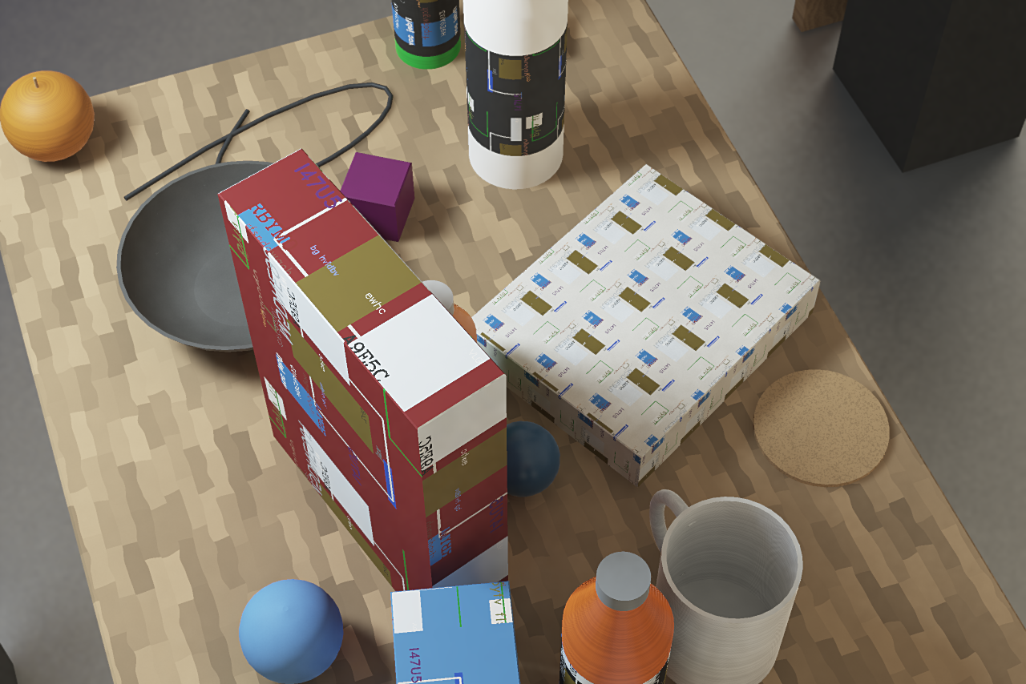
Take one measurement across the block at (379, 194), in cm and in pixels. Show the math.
Real span ≈ 5.7 cm
Edges: (344, 181), (411, 206)
Span in pixels = √((411 − 344)² + (206 − 181)²) = 72 px
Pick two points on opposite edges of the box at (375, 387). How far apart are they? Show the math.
Real span ≈ 29.4 cm
Edges: (221, 191), (507, 555)
Span in pixels = √((507 − 221)² + (555 − 191)²) = 463 px
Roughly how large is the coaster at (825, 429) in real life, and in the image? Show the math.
Real span ≈ 9.6 cm
Edges: (755, 412), (887, 445)
Span in pixels = √((887 − 755)² + (445 − 412)²) = 136 px
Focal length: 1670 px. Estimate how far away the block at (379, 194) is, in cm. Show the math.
Depth = focal length × real span / span in pixels = 1670 × 5.7 / 72 = 132.2 cm
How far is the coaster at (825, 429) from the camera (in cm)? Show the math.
Depth = focal length × real span / span in pixels = 1670 × 9.6 / 136 = 117.9 cm
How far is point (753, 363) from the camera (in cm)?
121.7
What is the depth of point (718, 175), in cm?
133.7
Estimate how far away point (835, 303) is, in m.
2.421
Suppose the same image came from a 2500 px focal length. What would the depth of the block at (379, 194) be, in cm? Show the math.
Depth = focal length × real span / span in pixels = 2500 × 5.7 / 72 = 197.9 cm
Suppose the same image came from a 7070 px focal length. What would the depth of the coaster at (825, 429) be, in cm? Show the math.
Depth = focal length × real span / span in pixels = 7070 × 9.6 / 136 = 499.1 cm
